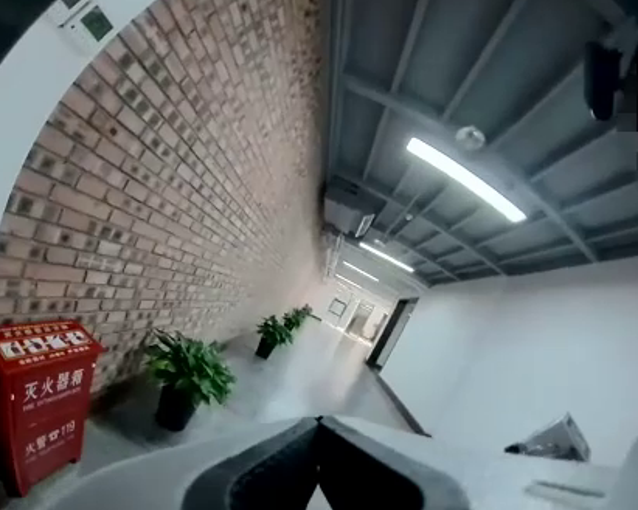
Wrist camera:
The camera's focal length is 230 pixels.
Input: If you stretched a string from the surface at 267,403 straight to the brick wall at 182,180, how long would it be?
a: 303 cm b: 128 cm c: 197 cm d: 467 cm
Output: c
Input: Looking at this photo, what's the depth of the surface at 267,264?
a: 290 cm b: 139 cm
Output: a
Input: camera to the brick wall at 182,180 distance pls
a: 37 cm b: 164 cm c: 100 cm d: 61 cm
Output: c
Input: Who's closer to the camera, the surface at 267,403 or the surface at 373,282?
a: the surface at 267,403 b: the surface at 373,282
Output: a
